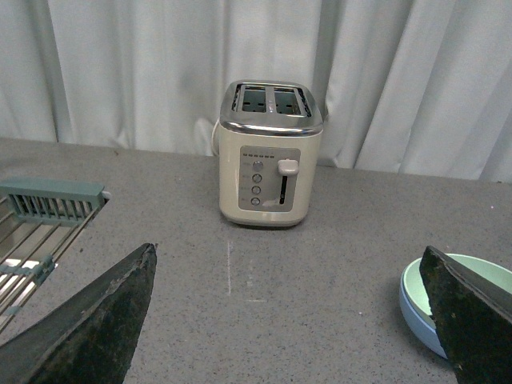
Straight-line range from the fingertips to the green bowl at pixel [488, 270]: 415 mm.
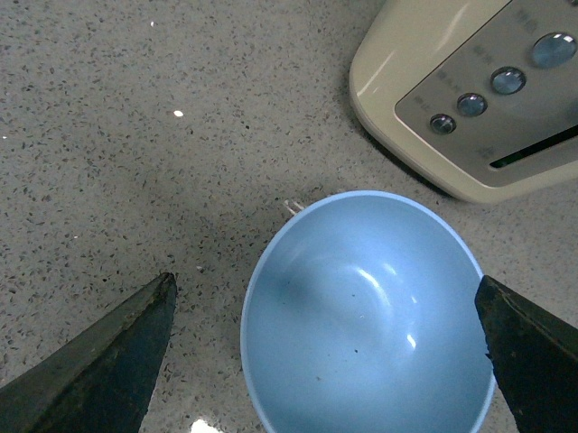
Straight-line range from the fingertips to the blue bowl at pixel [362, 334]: 130 mm.
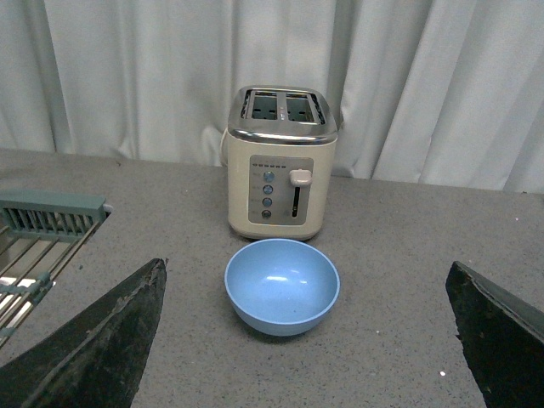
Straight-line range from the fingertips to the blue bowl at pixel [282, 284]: 365 mm.
